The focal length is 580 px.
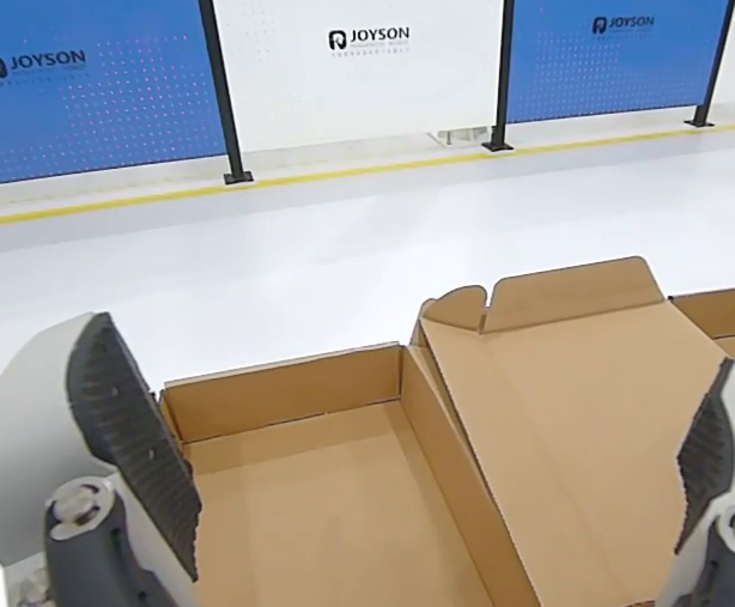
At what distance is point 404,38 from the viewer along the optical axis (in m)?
2.794

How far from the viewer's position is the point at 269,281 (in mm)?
2019

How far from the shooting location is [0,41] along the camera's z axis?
2.372 meters

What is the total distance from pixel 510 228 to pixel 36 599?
7.661 ft

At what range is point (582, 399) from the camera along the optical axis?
18.10 inches

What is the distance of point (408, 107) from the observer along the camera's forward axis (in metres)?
2.970

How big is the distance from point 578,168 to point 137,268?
2.094 meters

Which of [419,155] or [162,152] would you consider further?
[419,155]

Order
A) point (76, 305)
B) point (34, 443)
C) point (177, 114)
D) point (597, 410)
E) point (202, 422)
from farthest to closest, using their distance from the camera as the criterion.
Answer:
point (177, 114) → point (76, 305) → point (202, 422) → point (597, 410) → point (34, 443)

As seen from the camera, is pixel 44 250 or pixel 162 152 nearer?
pixel 44 250

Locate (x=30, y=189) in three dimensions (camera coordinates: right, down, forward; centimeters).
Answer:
(-156.1, -52.6, 277.2)

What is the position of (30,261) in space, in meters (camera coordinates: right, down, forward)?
(-1.246, -0.154, 2.205)

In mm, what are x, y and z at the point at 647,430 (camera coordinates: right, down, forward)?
(217, 98, 423)

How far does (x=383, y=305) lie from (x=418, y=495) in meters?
1.438

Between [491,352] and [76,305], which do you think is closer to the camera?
[491,352]

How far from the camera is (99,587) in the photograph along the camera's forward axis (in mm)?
76

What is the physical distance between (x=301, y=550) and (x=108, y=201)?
8.335 feet

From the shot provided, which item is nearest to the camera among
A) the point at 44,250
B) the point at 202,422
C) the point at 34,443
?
the point at 34,443

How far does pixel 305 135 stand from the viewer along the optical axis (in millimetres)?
2909

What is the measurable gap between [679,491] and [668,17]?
3.468 m

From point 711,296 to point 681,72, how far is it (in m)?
3.322

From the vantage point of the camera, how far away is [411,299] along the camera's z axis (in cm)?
190.2

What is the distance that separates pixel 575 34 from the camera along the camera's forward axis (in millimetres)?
2975
